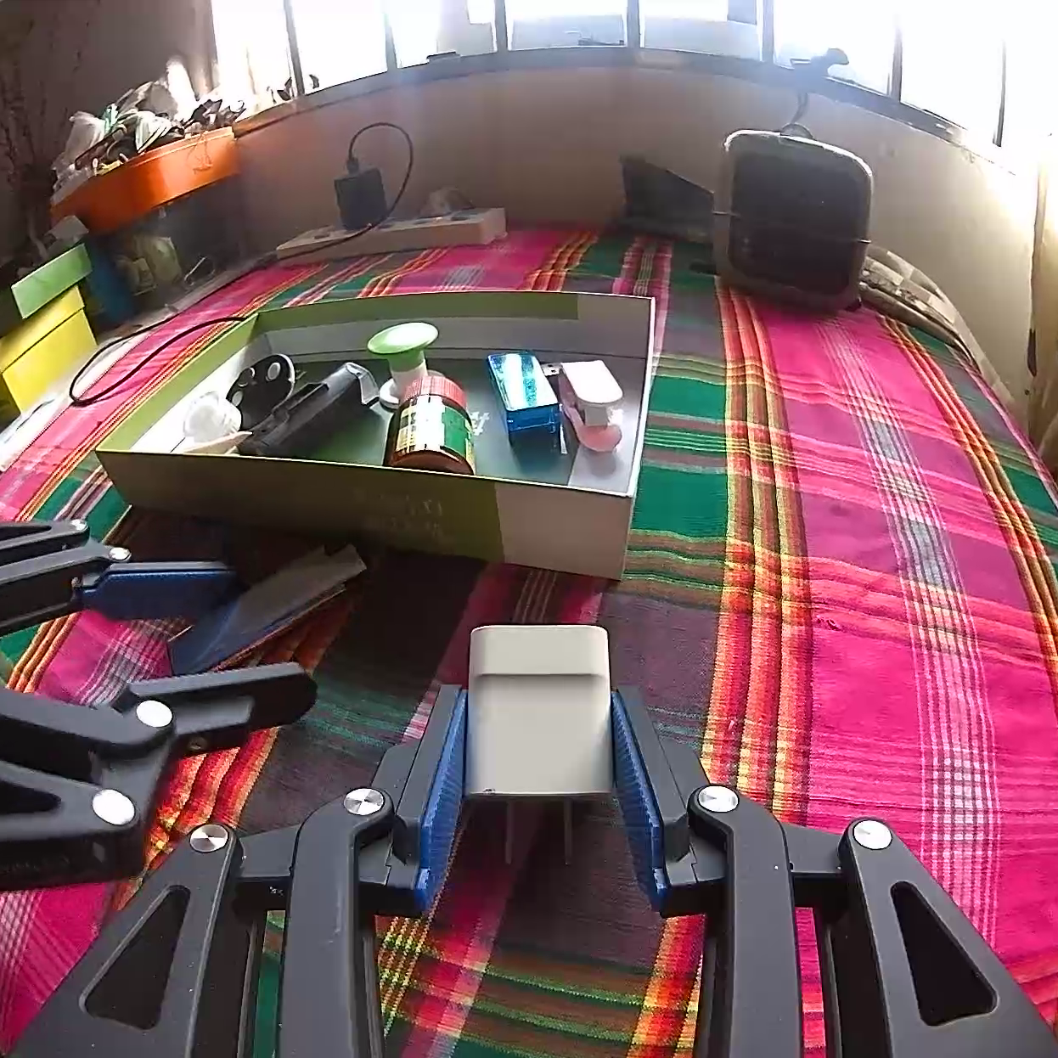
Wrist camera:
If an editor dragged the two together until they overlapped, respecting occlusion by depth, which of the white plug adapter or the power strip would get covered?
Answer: the power strip
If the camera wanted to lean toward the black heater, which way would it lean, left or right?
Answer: right
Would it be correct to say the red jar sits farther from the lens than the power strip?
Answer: no
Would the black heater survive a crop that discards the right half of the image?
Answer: no
